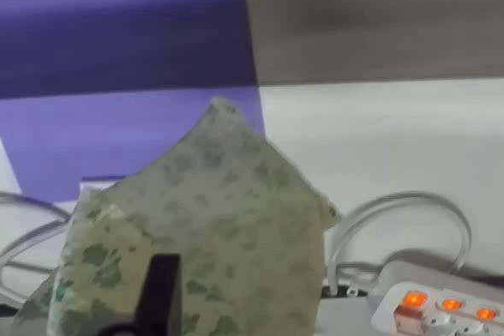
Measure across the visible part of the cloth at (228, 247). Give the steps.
Actual span ≈ 13.6 cm
Endpoints: (74, 213), (321, 268)
Span in pixels = √((321 - 74)² + (268 - 213)²) = 253 px
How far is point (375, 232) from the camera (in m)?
0.69
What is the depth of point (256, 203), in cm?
39.9
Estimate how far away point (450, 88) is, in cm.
59.6
